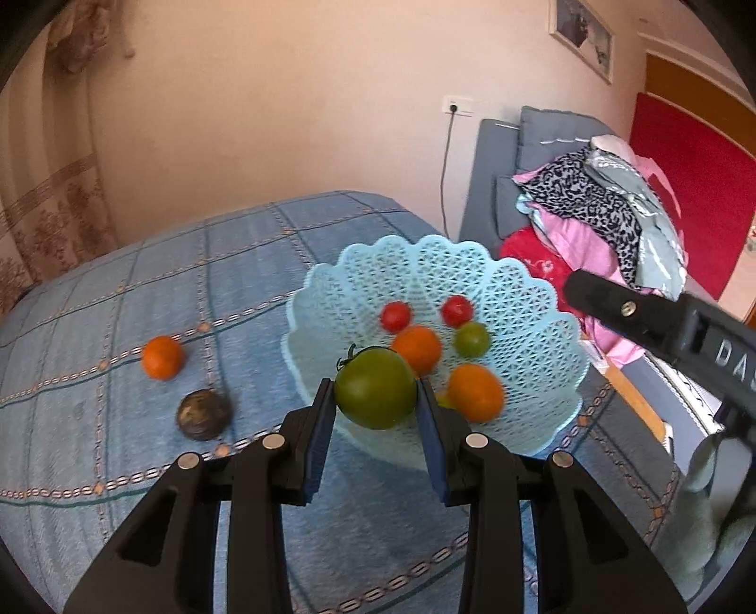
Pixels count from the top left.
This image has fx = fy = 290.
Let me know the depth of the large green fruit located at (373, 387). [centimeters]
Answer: 10.7 cm
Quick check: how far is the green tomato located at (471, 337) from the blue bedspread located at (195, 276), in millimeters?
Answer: 310 mm
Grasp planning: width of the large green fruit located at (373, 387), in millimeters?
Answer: 33 mm
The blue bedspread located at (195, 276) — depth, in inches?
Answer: 11.8 in
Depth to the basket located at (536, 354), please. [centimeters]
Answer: 20.6 cm
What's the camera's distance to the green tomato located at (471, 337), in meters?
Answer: 0.216 m
